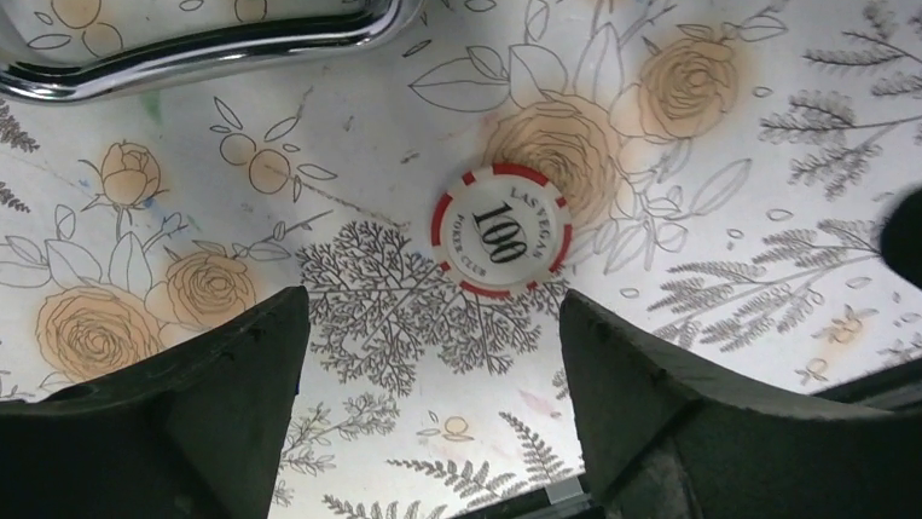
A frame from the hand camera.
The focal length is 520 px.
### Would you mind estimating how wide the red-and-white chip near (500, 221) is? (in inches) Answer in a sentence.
To grasp the red-and-white chip near (500, 221), the gripper must open about 1.6 in.

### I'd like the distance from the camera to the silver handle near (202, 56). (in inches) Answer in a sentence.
The z-distance from the camera to the silver handle near (202, 56) is 4.9 in.

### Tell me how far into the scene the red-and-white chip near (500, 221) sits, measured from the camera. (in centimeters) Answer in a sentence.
The distance from the camera to the red-and-white chip near (500, 221) is 14.8 cm.

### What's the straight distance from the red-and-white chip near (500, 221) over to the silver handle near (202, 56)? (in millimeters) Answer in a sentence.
Measured in 3D, the distance from the red-and-white chip near (500, 221) to the silver handle near (202, 56) is 87 mm.

